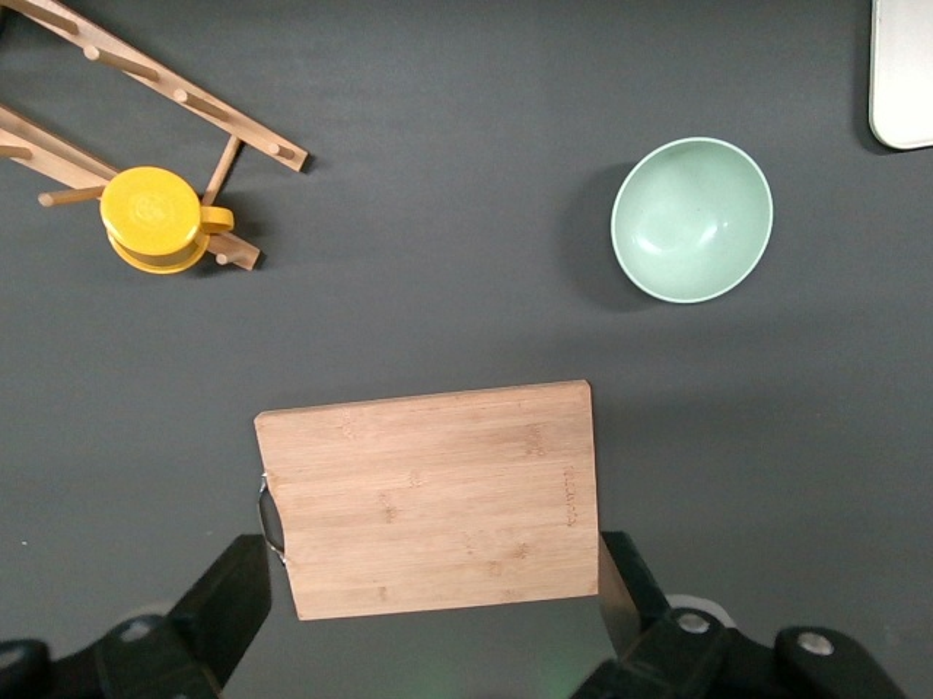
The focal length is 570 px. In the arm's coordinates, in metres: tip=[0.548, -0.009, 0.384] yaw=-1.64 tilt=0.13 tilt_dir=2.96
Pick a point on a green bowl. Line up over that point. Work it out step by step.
Green bowl: pixel (694, 207)
Spot straight below the gripper: (466, 331)
Error right in the picture ≈ 0.208 m
Error up in the picture ≈ 0.112 m
Picture right, in the arm's axes = (cos(yaw), sin(yaw)) = (cos(-1.64), sin(-1.64)) = (-0.069, -0.998)
Picture up, in the arm's axes = (-sin(yaw), cos(yaw)) = (0.998, -0.069)
Move = error right * picture right + error up * picture up = 0.208 * (-0.069, -0.998) + 0.112 * (0.998, -0.069) = (0.097, -0.215) m
Target = tip + move = (0.548, -0.009) + (0.097, -0.215) = (0.645, -0.224) m
Distance to move = sqrt(0.097^2 + (-0.215)^2) = 0.236 m
Already lined up (within 0.02 m)? 0.236 >= 0.02, so no
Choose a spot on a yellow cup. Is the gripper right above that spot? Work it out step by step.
Yellow cup: pixel (161, 229)
Spot straight below the gripper: (466, 331)
Error right in the picture ≈ -0.224 m
Error up in the picture ≈ 0.101 m
Picture right, in the arm's axes = (cos(yaw), sin(yaw)) = (cos(-1.64), sin(-1.64)) = (-0.069, -0.998)
Picture up, in the arm's axes = (-sin(yaw), cos(yaw)) = (0.998, -0.069)
Move = error right * picture right + error up * picture up = -0.224 * (-0.069, -0.998) + 0.101 * (0.998, -0.069) = (0.116, 0.217) m
Target = tip + move = (0.548, -0.009) + (0.116, 0.217) = (0.664, 0.208) m
Distance to move = sqrt(0.116^2 + 0.217^2) = 0.246 m
Lined up (within 0.02 m)? 0.246 >= 0.02, so no
